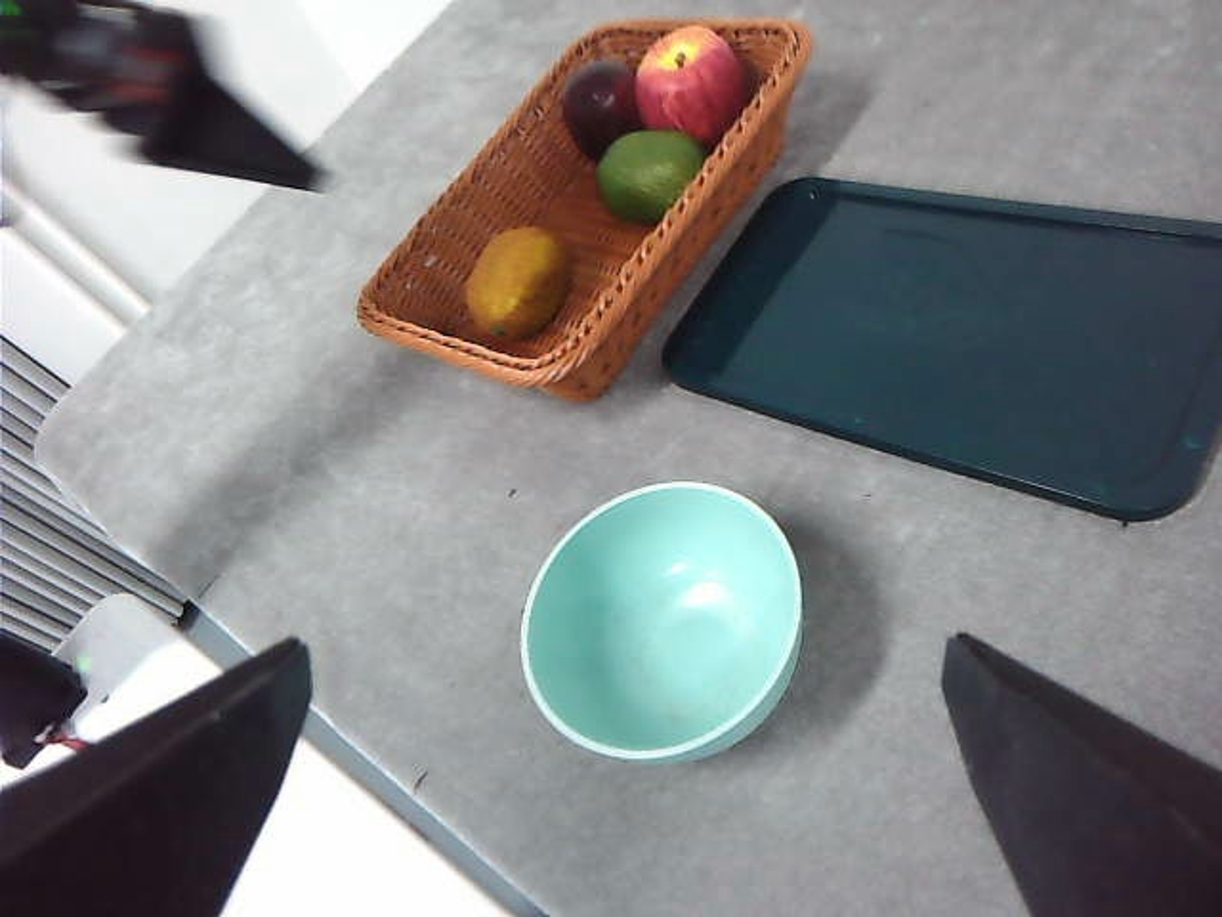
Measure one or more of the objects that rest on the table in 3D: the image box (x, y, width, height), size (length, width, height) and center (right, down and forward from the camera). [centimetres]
- mint green bowl: [521, 483, 281, 279]; [11.8, 11.5, 6.0]; [2.6, 7.4, 36.9] cm

